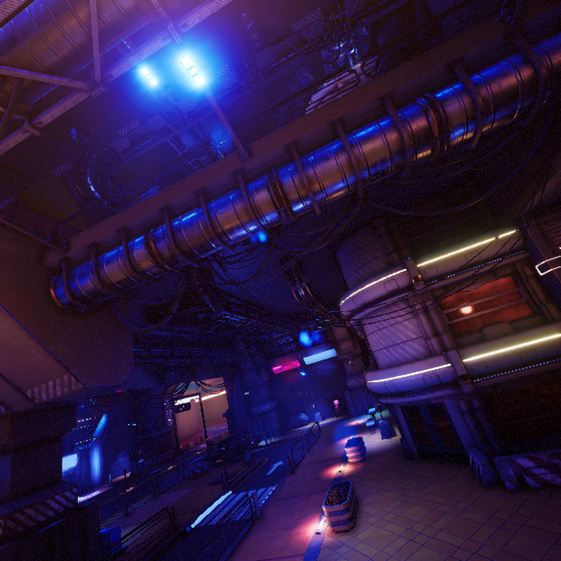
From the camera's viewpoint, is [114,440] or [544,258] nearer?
[544,258]

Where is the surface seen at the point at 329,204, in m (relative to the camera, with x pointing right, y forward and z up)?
(2.36, 13.63, 3.69)

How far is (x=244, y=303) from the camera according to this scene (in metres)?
19.4

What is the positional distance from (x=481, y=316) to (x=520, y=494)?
7045 millimetres

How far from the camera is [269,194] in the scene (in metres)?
9.07

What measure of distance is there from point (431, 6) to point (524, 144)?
9.70 m

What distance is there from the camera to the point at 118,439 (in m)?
39.7

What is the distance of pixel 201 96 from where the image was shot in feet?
52.6

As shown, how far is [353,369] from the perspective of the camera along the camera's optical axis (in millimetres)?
33125

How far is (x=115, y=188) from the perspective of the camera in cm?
2114

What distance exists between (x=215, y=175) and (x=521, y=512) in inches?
560

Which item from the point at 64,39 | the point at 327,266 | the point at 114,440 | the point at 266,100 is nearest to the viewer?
the point at 64,39

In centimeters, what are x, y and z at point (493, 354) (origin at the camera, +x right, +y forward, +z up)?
(906, 1196, -316)

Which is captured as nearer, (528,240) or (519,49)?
(519,49)

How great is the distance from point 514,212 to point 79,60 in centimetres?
1613

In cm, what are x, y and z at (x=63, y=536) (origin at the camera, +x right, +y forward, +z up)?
(-932, 1205, -1098)

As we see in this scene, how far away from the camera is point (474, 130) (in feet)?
26.6

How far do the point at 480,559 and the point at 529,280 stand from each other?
11087mm

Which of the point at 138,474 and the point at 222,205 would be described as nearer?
the point at 222,205

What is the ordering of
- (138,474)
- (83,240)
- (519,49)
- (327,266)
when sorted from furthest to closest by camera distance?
(138,474) → (327,266) → (83,240) → (519,49)

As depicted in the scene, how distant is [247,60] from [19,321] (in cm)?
1622

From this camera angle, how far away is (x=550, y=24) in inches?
303

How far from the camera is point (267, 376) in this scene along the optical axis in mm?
37500
